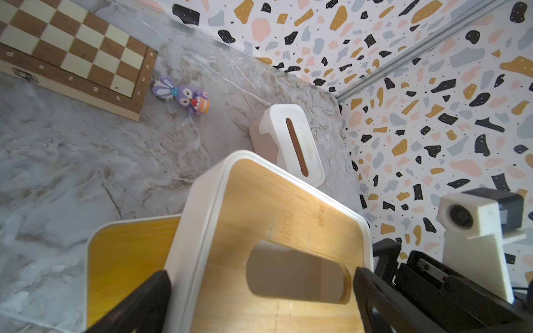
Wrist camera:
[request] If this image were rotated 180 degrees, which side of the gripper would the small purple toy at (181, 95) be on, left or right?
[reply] Right.
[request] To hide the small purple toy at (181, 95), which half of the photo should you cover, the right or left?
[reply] Left.
